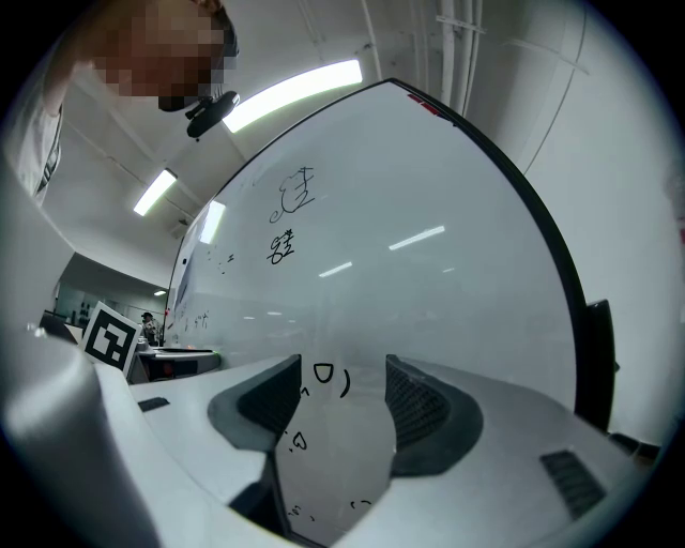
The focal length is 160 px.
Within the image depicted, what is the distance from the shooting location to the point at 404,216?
0.14 meters

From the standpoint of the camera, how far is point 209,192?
2.22 metres

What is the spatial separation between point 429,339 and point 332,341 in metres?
0.08

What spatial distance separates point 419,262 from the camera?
0.12 m

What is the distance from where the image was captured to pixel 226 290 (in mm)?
250

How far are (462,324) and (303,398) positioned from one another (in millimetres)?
153

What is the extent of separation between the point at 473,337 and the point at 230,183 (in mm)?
714

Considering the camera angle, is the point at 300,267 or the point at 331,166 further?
the point at 331,166

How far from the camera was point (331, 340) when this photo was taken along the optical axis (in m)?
0.14

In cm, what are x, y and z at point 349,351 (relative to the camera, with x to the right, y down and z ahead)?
(0.5, 6.4, 12.7)

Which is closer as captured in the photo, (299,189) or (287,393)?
(287,393)

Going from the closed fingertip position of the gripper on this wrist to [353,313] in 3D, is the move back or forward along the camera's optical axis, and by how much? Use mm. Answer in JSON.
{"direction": "forward", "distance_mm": 29}

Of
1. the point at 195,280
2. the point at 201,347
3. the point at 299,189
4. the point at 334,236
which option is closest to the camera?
the point at 334,236

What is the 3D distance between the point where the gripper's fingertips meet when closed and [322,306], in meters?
0.05

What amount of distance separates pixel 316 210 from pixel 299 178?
0.326ft

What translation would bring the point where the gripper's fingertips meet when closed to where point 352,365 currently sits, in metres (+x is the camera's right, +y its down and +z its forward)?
(0.015, 0.022, 0.016)

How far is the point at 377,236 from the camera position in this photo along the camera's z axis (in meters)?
0.15

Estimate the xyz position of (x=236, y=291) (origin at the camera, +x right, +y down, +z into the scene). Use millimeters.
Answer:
(-172, 28, 232)

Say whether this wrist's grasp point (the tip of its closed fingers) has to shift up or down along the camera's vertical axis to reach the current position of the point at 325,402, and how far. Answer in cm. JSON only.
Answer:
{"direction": "down", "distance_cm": 6.2}

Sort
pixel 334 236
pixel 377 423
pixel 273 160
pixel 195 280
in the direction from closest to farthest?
pixel 377 423
pixel 334 236
pixel 273 160
pixel 195 280

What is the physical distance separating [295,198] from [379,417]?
0.909ft

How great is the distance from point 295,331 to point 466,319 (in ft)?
0.49

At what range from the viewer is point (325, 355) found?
135mm

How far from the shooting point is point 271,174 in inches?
11.88

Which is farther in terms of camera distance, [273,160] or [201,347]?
[273,160]

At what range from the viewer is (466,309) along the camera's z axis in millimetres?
97

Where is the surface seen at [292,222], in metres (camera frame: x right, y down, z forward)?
(-0.069, -0.072, 0.211)
